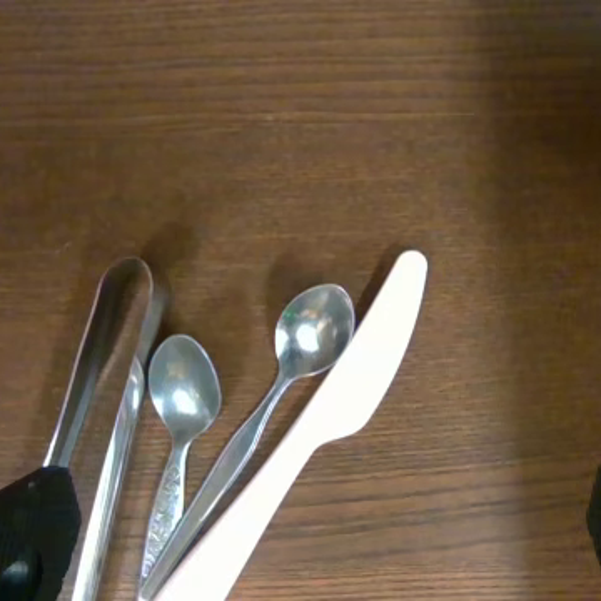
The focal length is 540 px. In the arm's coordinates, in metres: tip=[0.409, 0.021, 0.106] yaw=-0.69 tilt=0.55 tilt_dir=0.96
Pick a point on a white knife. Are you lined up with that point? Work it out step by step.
White knife: at (341, 408)
Spot straight below the gripper: (347, 418)
Offset right in the picture: about -0.002 m
Offset up in the picture: about 0.004 m
Picture right, in the arm's axes = (cos(yaw), sin(yaw)) = (cos(-0.69), sin(-0.69)) = (0.771, -0.637)
Picture up, in the arm's axes = (-sin(yaw), cos(yaw)) = (0.637, 0.771)
Move = offset right * picture right + offset up * picture up = -0.002 * (0.771, -0.637) + 0.004 * (0.637, 0.771) = (0.001, 0.004) m
New position = tip + move = (0.409, 0.021) + (0.001, 0.004) = (0.410, 0.025) m
Distance to move = sqrt(0.001^2 + 0.004^2) = 0.004 m
Lined up (within 0.02 m)? 0.004 < 0.02, so yes
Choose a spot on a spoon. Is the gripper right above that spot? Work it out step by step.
Spoon: at (181, 381)
Spot straight below the gripper: (347, 418)
Offset right in the picture: about -0.059 m
Offset up in the picture: about 0.013 m
Picture right, in the arm's axes = (cos(yaw), sin(yaw)) = (cos(-0.69), sin(-0.69)) = (0.771, -0.637)
Picture up, in the arm's axes = (-sin(yaw), cos(yaw)) = (0.637, 0.771)
Move = offset right * picture right + offset up * picture up = -0.059 * (0.771, -0.637) + 0.013 * (0.637, 0.771) = (-0.037, 0.048) m
New position = tip + move = (0.409, 0.021) + (-0.037, 0.048) = (0.372, 0.069) m
Distance to move = sqrt((-0.037)^2 + 0.048^2) = 0.061 m
Lined up (within 0.02 m)? 0.061 >= 0.02, so no
